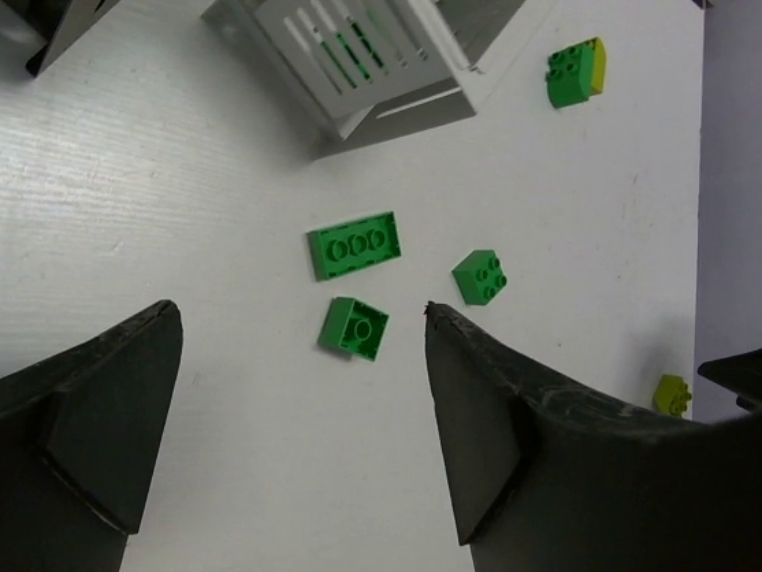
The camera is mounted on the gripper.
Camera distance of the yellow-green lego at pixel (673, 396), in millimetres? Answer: About 595 millimetres
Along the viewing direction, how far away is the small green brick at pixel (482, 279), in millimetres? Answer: About 399 millimetres
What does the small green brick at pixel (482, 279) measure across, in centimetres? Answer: About 3.6 centimetres
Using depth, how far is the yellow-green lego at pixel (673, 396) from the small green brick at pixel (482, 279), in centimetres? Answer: About 36.5 centimetres
